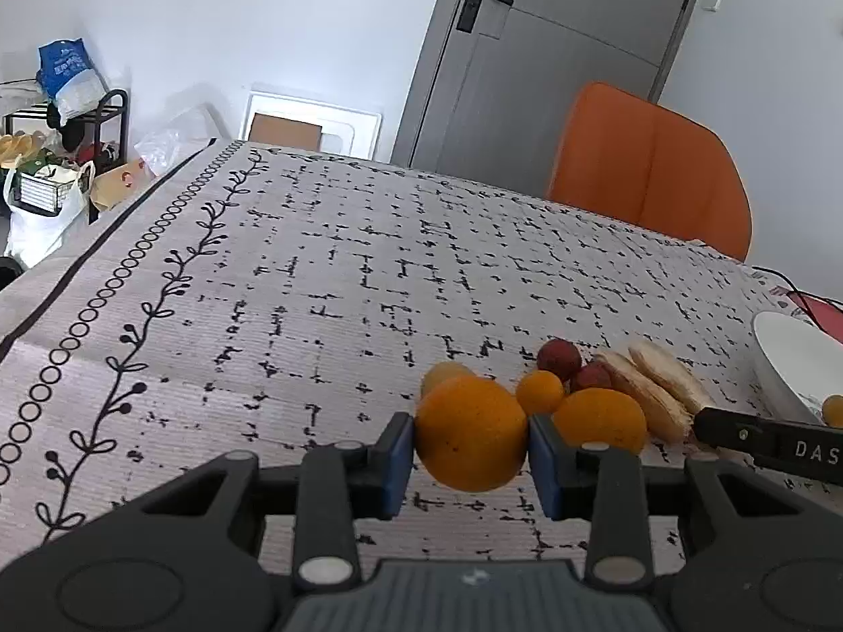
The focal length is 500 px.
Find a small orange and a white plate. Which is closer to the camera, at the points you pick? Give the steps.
Small orange: pixel (469, 422), depth ≈ 13.3 cm
White plate: pixel (802, 364), depth ≈ 37.6 cm
Comparison: 13.3 < 37.6
Answer: small orange
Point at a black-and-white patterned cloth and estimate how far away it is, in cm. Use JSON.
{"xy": [274, 300], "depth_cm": 25.0}
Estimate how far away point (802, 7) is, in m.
1.023
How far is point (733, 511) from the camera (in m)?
0.069
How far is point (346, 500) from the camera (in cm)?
7.8
